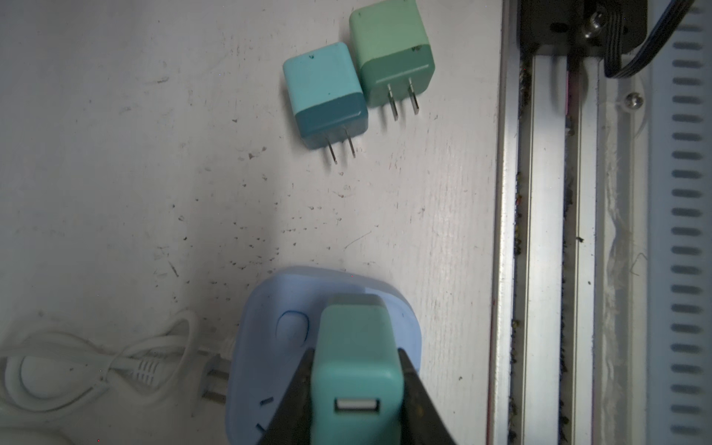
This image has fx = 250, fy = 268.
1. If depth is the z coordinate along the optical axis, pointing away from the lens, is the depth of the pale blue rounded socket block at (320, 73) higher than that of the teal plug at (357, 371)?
yes
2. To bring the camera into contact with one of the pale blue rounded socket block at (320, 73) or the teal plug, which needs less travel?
the teal plug
